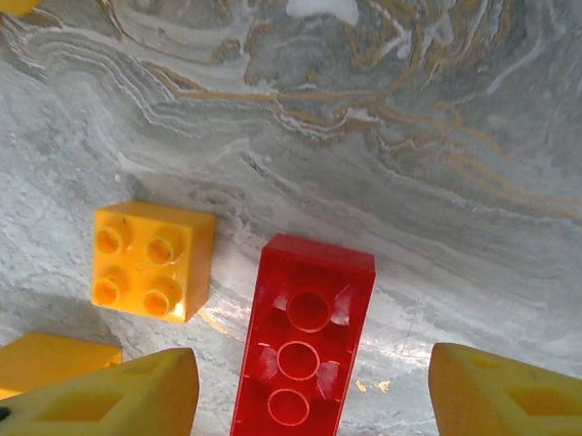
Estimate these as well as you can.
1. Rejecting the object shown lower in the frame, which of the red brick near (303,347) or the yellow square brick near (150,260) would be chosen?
the yellow square brick
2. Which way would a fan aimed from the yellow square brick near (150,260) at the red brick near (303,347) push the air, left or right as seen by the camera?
right
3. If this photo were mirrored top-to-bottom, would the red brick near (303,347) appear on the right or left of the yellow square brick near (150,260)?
right
